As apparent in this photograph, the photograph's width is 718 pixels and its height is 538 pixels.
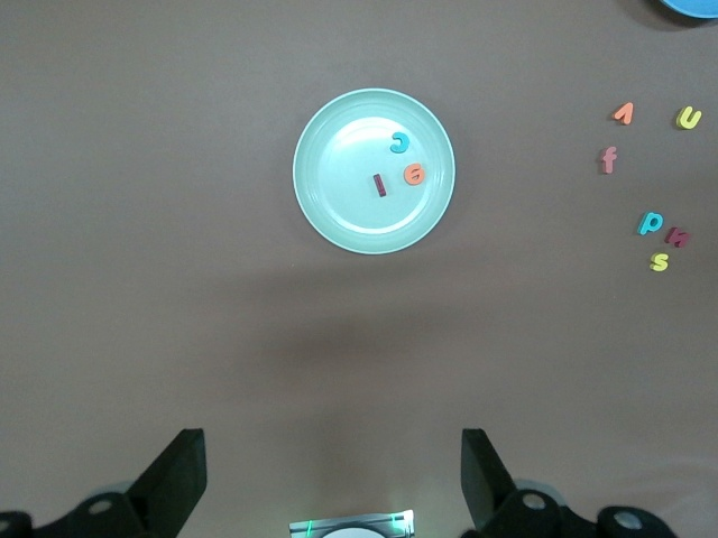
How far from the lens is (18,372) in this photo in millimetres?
600

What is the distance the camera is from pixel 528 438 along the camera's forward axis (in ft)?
2.155

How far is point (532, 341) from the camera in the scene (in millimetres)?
619

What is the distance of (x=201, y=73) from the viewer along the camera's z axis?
518 millimetres

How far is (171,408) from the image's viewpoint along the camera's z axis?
0.622 meters

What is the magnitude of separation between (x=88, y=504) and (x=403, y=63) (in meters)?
0.536

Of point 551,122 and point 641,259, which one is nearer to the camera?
point 551,122

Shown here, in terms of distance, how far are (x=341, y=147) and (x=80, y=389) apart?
1.633ft

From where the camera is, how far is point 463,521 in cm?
68.9

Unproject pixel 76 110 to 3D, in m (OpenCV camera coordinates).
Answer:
(-0.347, -0.199, 0.523)

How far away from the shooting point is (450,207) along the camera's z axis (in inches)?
22.39

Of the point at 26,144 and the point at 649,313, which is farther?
the point at 649,313

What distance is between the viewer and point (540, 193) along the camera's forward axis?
56.8cm

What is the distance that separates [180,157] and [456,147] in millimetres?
347

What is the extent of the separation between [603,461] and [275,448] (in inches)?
19.94

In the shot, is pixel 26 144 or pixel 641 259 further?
pixel 641 259

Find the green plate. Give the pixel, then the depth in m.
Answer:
(337, 201), 0.554 m

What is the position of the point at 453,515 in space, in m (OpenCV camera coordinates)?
(0.145, 0.383, 0.685)
